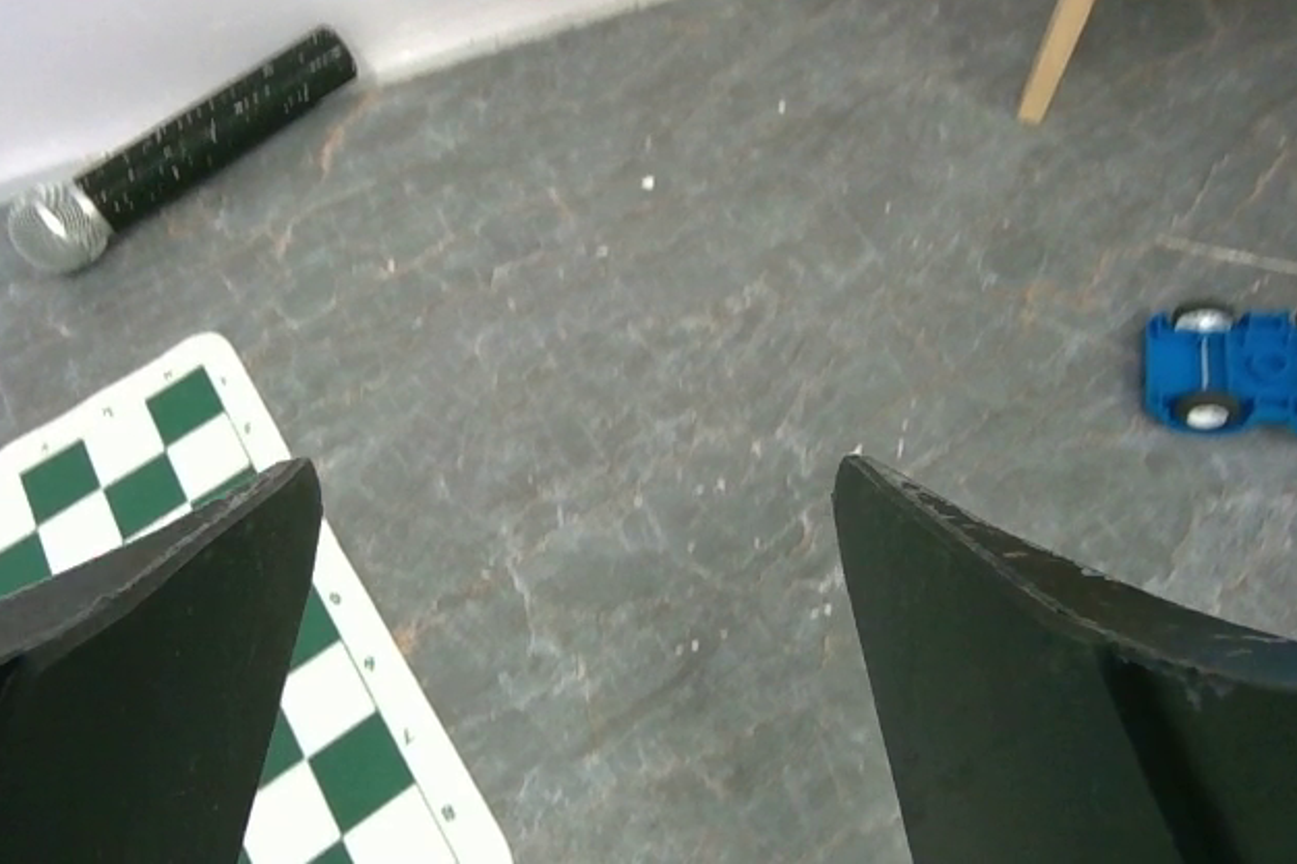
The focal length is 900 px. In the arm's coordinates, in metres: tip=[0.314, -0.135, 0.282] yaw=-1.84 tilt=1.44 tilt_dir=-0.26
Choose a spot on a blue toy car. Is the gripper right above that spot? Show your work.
Blue toy car: at (1279, 369)
Where the gripper would land: (662, 754)
Error right in the picture ~ 0.286 m
Error up in the picture ~ 0.146 m
Picture right, in the arm's axes = (cos(yaw), sin(yaw)) = (cos(-1.84), sin(-1.84)) = (-0.266, -0.964)
Picture up, in the arm's axes = (-sin(yaw), cos(yaw)) = (0.964, -0.266)
Move = error right * picture right + error up * picture up = 0.286 * (-0.266, -0.964) + 0.146 * (0.964, -0.266) = (0.065, -0.315) m
Goal = tip + move = (0.314, -0.135) + (0.065, -0.315) = (0.379, -0.450) m
Distance to move = sqrt(0.065**2 + (-0.315)**2) = 0.322 m
Lined up (within 0.02 m)? 0.322 >= 0.02, so no
